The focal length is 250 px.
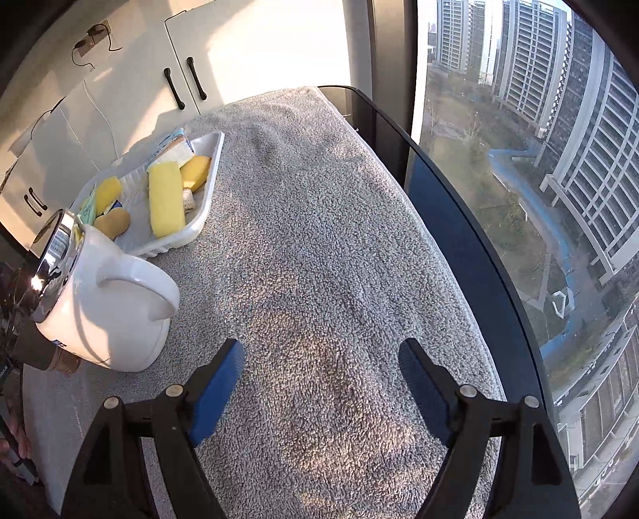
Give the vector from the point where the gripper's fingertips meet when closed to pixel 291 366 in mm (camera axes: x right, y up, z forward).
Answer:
(-19, -18, 14)

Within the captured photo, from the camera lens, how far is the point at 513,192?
450 mm

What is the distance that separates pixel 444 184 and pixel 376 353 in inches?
7.22

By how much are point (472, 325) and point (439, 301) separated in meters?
0.029

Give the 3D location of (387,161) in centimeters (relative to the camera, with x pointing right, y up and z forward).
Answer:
(7.6, 13.0, 24.6)

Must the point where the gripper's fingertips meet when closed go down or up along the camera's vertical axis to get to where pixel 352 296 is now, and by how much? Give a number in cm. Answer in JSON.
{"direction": "up", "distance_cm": 2.4}

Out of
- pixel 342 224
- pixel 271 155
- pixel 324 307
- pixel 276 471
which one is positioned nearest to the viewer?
pixel 276 471

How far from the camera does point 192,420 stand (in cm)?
6.1

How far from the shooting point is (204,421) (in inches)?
2.58

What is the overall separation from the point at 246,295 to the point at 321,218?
87mm

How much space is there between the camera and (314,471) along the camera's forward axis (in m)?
0.109

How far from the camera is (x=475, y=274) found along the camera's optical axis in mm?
163

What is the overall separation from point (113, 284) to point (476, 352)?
0.232 meters

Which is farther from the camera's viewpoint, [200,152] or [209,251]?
[200,152]

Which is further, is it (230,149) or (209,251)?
(230,149)

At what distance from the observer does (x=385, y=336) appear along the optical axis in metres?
0.144

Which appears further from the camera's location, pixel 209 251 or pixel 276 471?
pixel 209 251

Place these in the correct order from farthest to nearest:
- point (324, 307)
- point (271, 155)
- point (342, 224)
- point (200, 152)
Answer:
1. point (200, 152)
2. point (271, 155)
3. point (342, 224)
4. point (324, 307)

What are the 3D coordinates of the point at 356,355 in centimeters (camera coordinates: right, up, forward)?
(2.2, -4.7, 14.0)

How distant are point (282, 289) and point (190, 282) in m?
0.084

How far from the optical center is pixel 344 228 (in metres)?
0.191

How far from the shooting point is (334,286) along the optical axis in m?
0.167

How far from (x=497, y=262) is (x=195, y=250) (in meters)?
0.261

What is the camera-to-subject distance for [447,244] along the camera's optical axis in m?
0.179

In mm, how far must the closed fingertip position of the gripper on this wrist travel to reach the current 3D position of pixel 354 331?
29

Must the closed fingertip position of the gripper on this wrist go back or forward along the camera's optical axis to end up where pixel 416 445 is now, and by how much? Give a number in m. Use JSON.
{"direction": "back", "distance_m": 0.020}

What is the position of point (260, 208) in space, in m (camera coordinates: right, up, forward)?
(-0.055, 0.063, 0.215)
